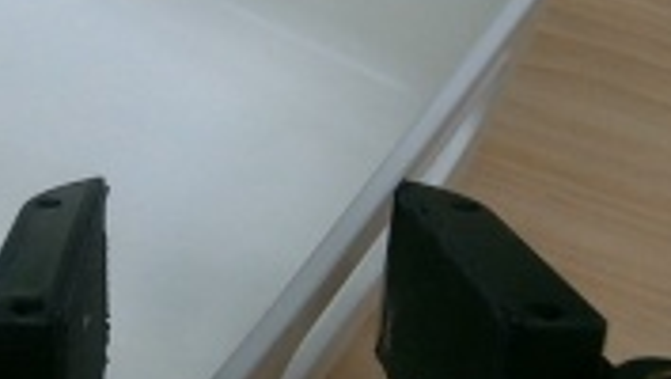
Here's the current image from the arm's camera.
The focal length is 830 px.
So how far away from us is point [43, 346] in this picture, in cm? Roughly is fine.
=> 7 cm
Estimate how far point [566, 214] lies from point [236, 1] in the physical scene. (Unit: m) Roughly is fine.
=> 0.11 m
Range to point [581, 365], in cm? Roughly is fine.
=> 8 cm
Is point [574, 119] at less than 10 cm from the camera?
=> no
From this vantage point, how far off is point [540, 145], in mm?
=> 236 mm
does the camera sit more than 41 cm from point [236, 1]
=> no
